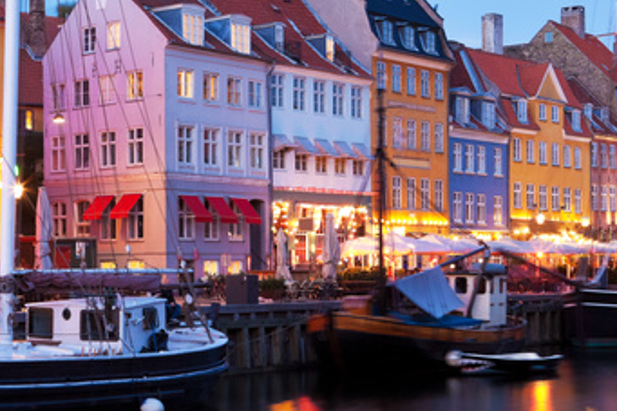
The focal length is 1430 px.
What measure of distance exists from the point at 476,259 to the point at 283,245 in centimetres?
1683

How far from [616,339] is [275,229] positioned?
13.6 m

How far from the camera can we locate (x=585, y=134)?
268ft

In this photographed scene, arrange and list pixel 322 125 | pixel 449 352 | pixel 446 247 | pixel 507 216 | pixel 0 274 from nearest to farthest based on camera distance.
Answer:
pixel 0 274 < pixel 449 352 < pixel 446 247 < pixel 322 125 < pixel 507 216

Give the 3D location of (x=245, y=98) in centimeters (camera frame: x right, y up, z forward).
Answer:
(-251, 423, 5690)

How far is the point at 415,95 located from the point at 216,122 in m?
15.1

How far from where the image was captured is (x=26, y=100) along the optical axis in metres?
56.7

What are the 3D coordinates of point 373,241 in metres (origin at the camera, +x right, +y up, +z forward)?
(2.15, -1.21, 48.61)

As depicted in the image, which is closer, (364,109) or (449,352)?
(449,352)

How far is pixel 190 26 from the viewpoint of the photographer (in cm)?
5488

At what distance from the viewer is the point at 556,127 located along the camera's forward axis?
79028 millimetres

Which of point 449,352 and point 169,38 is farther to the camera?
point 169,38

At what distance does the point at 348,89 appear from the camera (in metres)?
63.0

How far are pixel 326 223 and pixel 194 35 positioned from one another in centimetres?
1039

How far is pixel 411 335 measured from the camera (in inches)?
1624

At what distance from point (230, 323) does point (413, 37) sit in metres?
31.4

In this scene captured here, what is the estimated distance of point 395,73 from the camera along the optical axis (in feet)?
217

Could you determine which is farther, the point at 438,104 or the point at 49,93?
the point at 438,104

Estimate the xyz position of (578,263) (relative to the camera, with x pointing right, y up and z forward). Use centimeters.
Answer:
(1274, -276, 7042)

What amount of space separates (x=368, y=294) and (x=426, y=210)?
2293 cm

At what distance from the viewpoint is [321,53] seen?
206 feet

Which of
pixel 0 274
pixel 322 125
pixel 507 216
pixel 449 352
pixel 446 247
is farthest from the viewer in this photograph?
pixel 507 216

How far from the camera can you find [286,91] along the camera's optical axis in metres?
59.4
